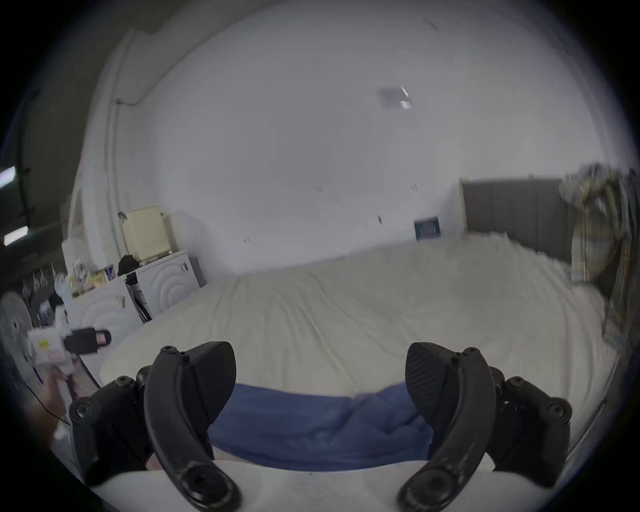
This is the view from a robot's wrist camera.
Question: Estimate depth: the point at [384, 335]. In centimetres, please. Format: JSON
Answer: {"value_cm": 42.6}

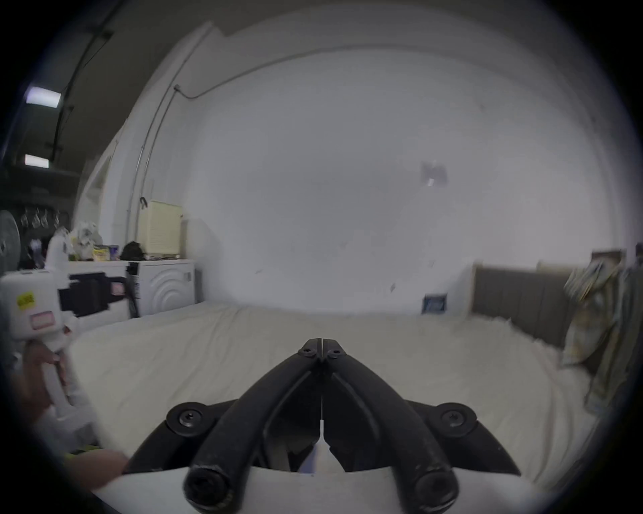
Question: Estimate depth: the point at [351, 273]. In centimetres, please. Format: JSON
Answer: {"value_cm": 125.8}

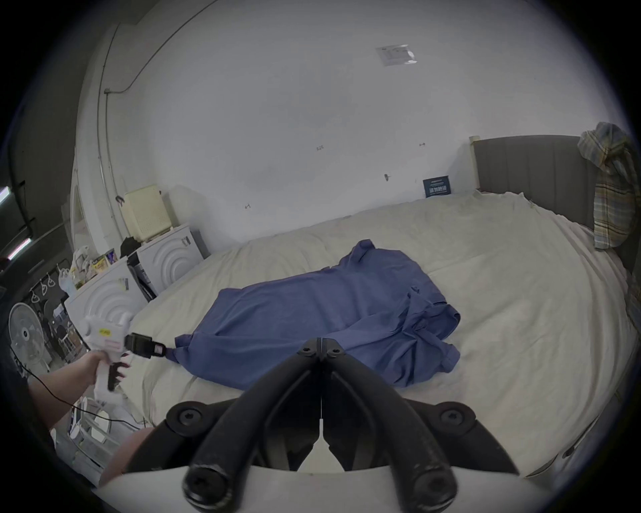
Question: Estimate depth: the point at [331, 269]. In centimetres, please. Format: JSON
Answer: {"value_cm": 52.9}

